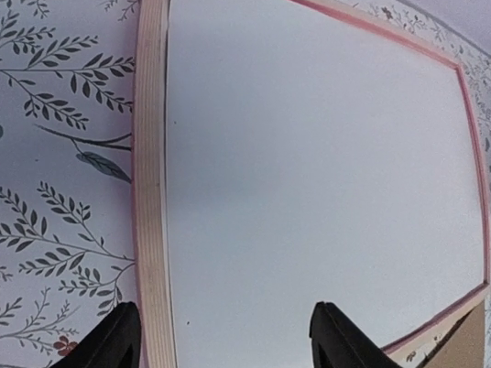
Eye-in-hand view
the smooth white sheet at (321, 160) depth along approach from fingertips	14.7 cm
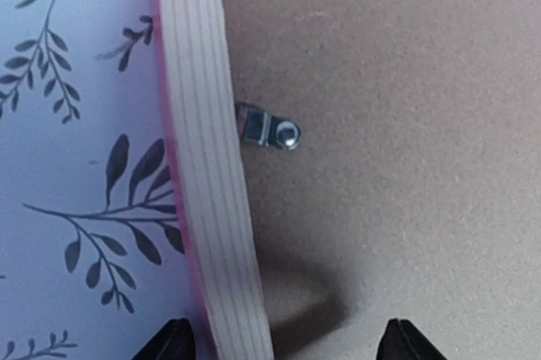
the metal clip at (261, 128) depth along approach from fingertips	3.0 cm
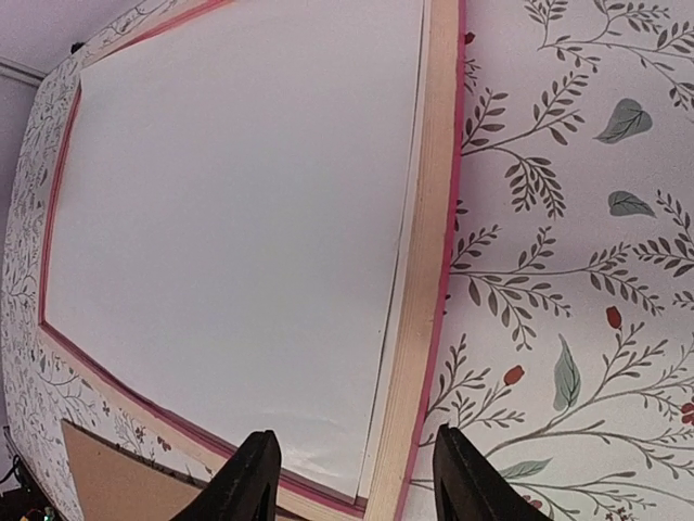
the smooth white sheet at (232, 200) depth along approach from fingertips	14.7 cm
